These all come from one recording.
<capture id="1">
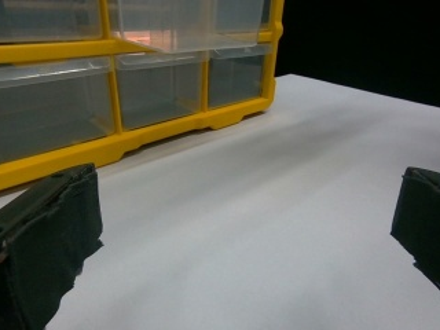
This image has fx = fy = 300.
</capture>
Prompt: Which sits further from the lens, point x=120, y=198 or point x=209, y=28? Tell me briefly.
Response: The more distant is point x=209, y=28.

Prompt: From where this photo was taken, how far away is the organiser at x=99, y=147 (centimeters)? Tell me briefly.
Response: Maybe 29.8cm.

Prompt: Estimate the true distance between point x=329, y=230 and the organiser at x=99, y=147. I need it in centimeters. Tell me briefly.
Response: 22.7cm or so.

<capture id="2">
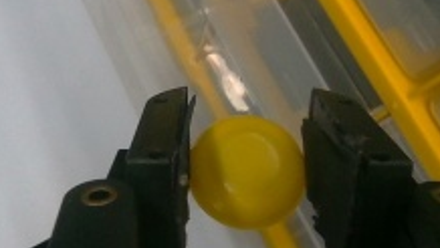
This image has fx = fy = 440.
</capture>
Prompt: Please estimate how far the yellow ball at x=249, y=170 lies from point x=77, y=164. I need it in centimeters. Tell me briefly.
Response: I get 29.0cm.

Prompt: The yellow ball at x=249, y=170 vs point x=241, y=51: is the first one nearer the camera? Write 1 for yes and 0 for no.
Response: 1

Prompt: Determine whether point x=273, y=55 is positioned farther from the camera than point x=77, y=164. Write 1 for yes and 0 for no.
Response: 0

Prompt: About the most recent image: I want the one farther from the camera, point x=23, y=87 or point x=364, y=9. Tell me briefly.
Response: point x=23, y=87

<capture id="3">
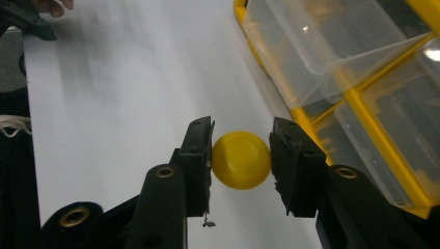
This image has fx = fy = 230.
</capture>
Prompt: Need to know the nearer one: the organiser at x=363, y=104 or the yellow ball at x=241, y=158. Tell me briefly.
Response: Pretty sure it's the yellow ball.

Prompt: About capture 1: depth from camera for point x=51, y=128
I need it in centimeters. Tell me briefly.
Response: About 27.0cm from the camera.

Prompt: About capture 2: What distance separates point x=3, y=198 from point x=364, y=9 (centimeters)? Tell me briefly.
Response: Around 28.7cm.

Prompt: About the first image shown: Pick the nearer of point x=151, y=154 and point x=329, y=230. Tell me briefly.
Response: The closer one is point x=329, y=230.

